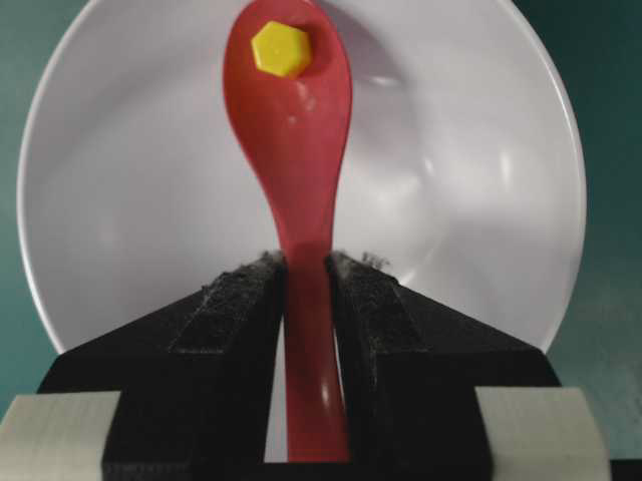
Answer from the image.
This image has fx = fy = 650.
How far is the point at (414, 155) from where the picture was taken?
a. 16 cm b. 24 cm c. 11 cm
b
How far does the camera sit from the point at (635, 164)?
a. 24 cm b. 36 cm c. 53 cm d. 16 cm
a
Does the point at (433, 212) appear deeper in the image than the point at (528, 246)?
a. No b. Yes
b
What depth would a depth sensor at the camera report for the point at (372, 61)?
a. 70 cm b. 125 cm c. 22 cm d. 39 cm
c
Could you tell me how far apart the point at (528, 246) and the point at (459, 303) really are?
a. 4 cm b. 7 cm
a
